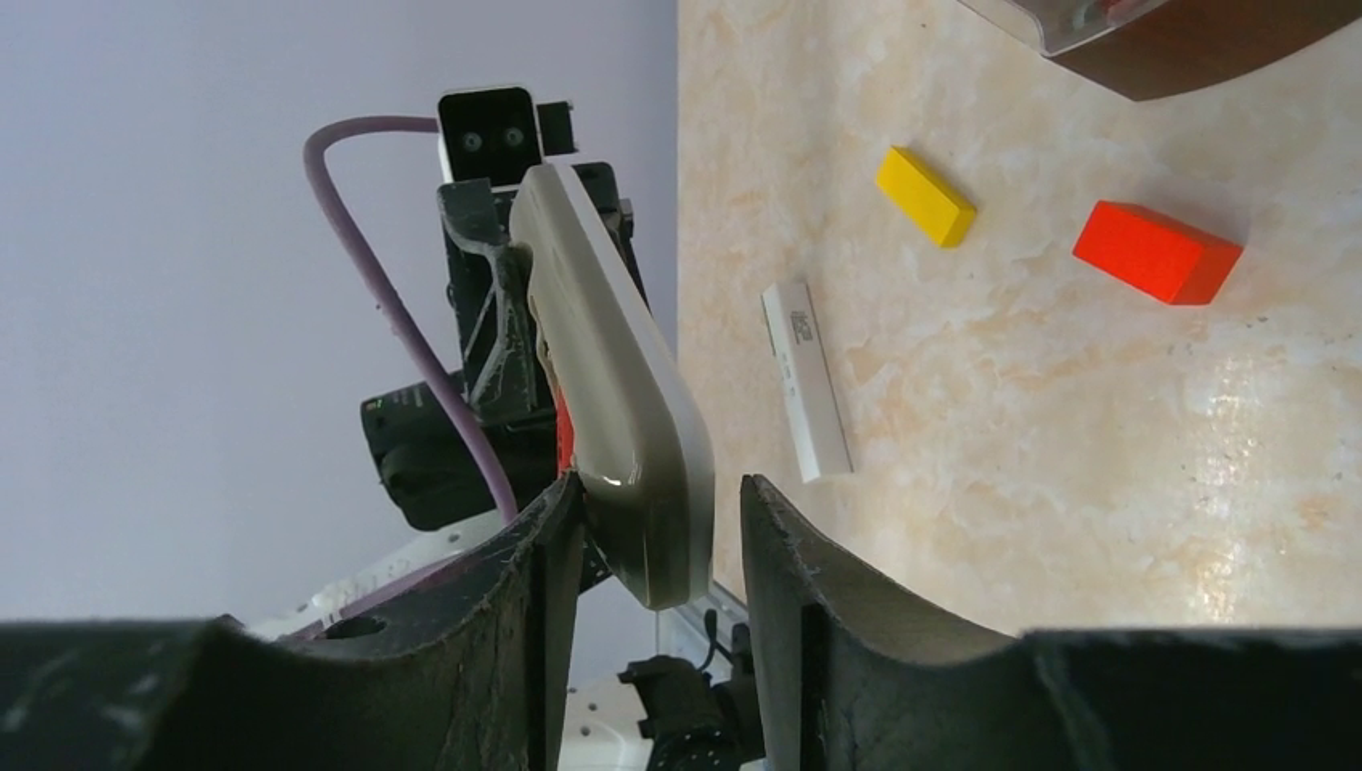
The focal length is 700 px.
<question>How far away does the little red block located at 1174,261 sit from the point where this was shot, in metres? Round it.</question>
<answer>Approximately 0.27 metres.</answer>
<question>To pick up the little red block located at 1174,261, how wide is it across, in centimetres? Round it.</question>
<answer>It's about 3 centimetres across.</answer>
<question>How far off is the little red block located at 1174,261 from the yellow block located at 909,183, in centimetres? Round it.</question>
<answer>roughly 17 centimetres</answer>
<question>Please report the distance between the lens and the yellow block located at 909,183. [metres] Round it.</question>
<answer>Estimated at 0.41 metres.</answer>
